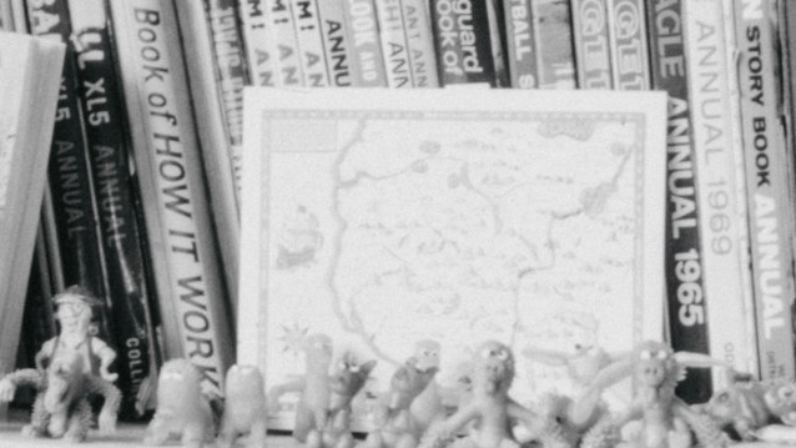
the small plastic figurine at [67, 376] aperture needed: 5 cm
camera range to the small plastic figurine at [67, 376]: 132 cm
